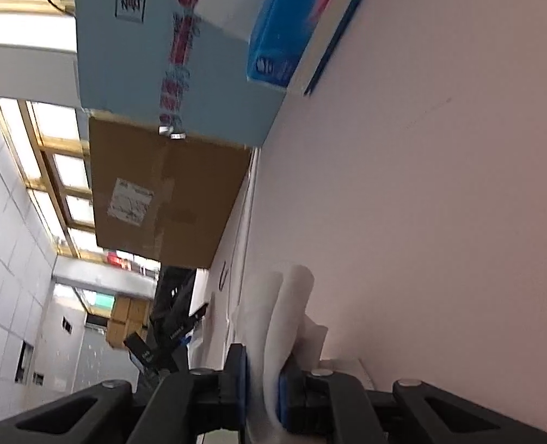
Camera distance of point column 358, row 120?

24.0 centimetres

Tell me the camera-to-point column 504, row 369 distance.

8.9 centimetres

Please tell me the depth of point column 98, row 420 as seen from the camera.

6.4 centimetres

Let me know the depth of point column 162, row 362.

74.1 centimetres

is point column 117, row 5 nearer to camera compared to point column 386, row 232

no

